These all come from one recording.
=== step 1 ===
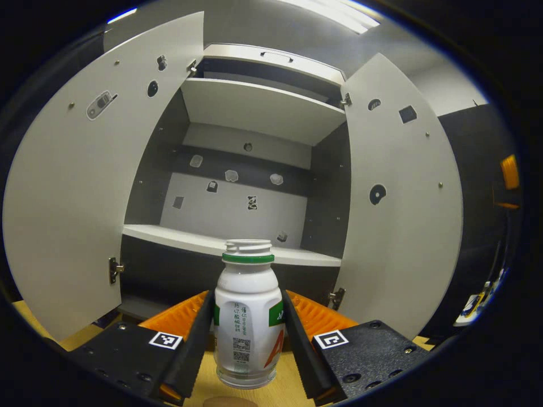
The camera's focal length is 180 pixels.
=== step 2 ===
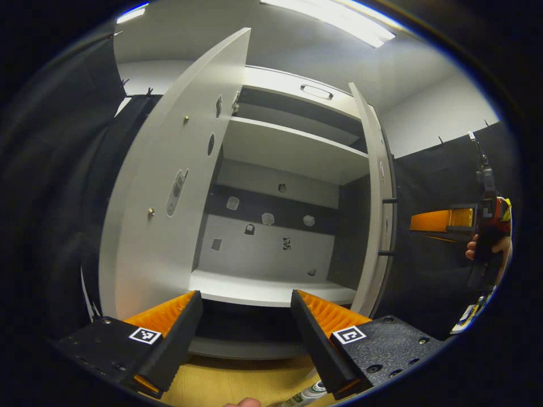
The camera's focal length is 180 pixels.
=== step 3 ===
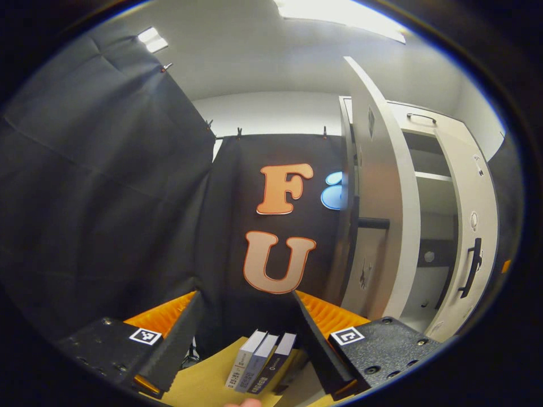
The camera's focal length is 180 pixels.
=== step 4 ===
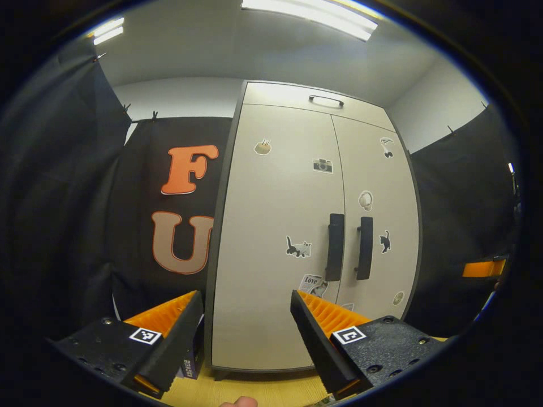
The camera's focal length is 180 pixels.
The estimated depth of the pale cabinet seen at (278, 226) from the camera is 34 cm.
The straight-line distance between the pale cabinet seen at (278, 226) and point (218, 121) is 86 cm.
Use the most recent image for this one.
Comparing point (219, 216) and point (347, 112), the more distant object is point (347, 112).
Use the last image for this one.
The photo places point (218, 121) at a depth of 90 cm.
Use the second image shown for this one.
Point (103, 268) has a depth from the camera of 6 cm.
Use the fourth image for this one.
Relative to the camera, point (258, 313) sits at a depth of 29 cm.
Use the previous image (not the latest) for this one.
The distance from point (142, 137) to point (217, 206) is 49 cm.
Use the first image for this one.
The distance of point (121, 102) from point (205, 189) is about 43 cm.
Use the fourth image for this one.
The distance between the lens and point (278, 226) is 34 cm.
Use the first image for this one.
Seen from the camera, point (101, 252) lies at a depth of 18 cm.
